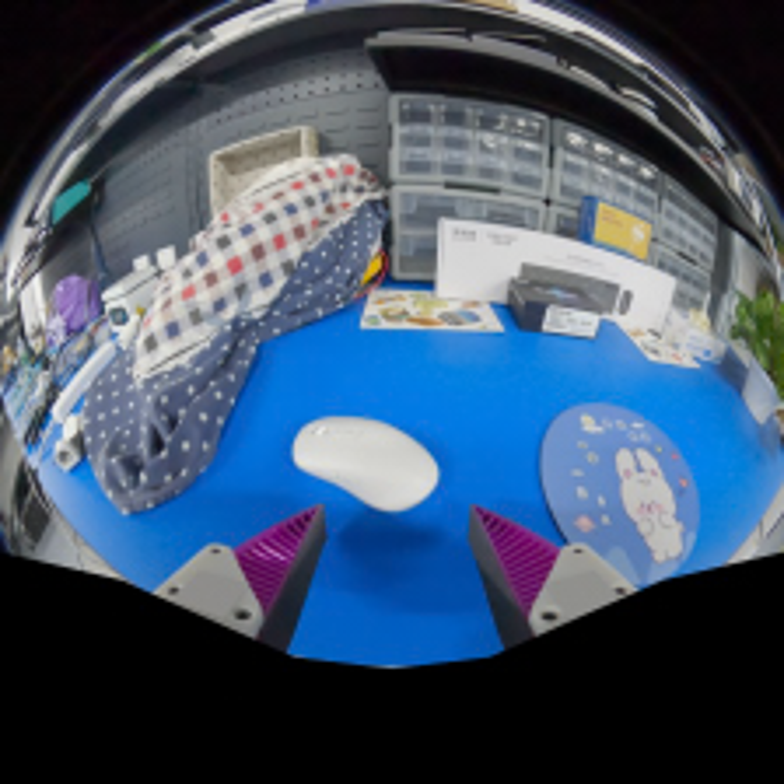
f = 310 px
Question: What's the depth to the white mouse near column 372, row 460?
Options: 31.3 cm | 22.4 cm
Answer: 22.4 cm

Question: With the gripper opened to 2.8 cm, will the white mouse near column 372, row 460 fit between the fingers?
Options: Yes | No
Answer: No

